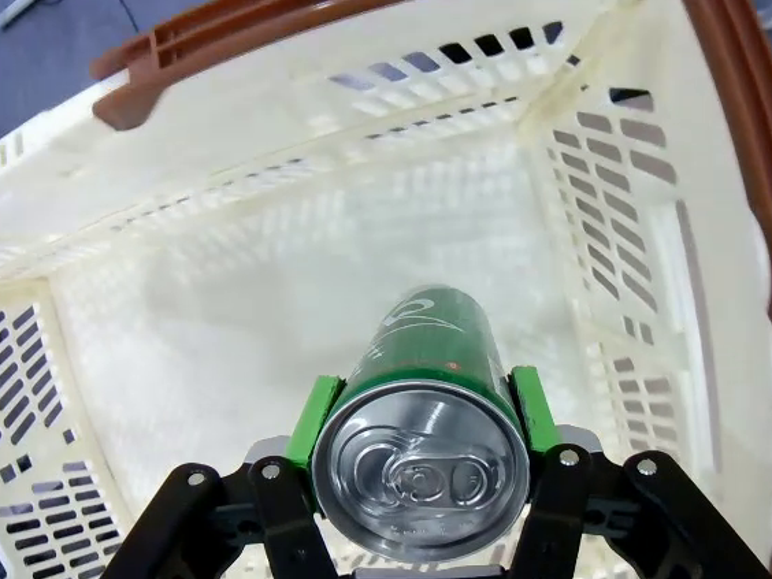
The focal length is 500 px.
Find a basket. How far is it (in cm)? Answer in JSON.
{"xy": [533, 118], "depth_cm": 26.1}
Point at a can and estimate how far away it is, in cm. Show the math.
Position in the image: (420, 460)
Edge pixels: (310, 462), (511, 400)
Span in the image = sqrt((511 - 310)^2 + (462 - 400)^2) = 210 px
Actual span ≈ 4.9 cm
Distance = focal length * actual span / span in the image = 500 * 4.9 / 210 = 11.7 cm
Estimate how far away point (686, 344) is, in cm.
15.7
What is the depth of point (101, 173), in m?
0.140
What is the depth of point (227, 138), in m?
0.159
